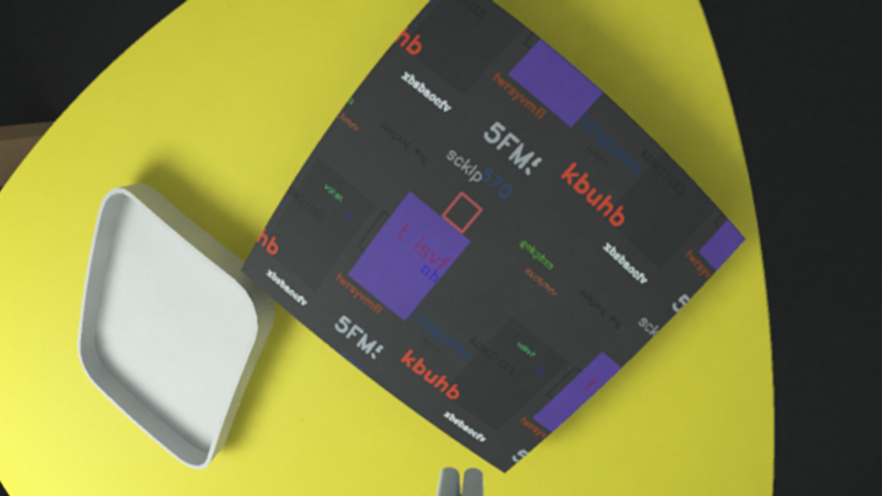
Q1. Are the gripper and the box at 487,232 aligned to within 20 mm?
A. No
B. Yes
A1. A.

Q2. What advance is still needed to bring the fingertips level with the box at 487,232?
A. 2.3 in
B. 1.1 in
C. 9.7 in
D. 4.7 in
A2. D.

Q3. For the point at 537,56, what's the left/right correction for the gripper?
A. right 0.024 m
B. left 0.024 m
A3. A.

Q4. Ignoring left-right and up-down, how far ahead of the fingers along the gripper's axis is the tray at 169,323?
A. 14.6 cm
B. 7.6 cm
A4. A.

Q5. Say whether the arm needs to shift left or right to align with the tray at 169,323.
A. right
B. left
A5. B.

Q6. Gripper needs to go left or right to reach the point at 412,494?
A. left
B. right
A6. A.

